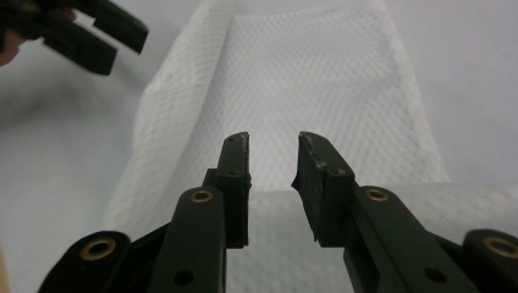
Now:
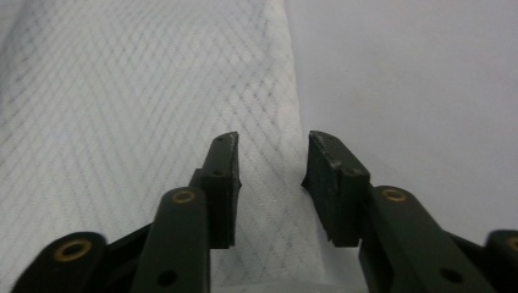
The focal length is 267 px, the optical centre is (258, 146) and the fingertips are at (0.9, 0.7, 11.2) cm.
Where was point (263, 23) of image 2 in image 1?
[388, 53]
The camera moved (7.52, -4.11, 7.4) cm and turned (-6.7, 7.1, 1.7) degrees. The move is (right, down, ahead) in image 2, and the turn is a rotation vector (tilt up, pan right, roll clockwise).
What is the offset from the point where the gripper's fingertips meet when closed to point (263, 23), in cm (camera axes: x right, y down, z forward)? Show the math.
In image 1: (388, 53)
Lens distortion: small
Corrected for the turn = (388, 53) rotated by (6.7, -7.1, -1.7) degrees = (351, 19)
Parallax in x = 351 - 263 = 88 px
Pixels from centre = 351 - 258 = 93 px
Depth = (focal length * move right - pixels from centre * move ahead) / parallax = (267 * 7.52 - 93 * 7.4) / 88 = (2007.84 - 688.2) / 88 = 1319.64 / 88 = 15.0 cm
Right of the camera = (x - centre x) * depth / focal length = (263 - 258) * 15.0 / 267 = 0.3 cm
Down from the camera = (y - centre y) * depth / focal length = (23 - 146) * 15.0 / 267 = -6.9 cm
From the fingertips = (right, down, depth) - fingertips = (0.3, -6.9, 15.0) - (0.9, 0.7, 11.2) = (-0.6, -7.6, 3.8) cm
Between the fingers? no
